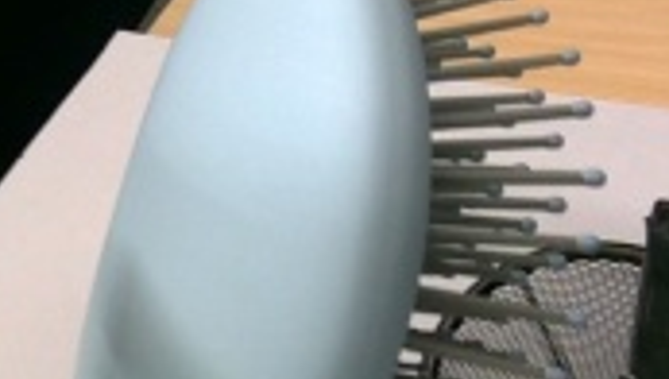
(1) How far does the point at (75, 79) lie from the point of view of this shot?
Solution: 146.5 cm
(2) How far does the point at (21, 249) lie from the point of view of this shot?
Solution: 50.6 cm
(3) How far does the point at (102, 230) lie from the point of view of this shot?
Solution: 48.6 cm
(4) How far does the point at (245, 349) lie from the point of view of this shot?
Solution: 8.3 cm
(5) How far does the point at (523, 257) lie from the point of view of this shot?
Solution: 11.2 cm
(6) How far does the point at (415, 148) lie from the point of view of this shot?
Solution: 7.8 cm
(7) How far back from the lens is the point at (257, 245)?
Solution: 8.1 cm
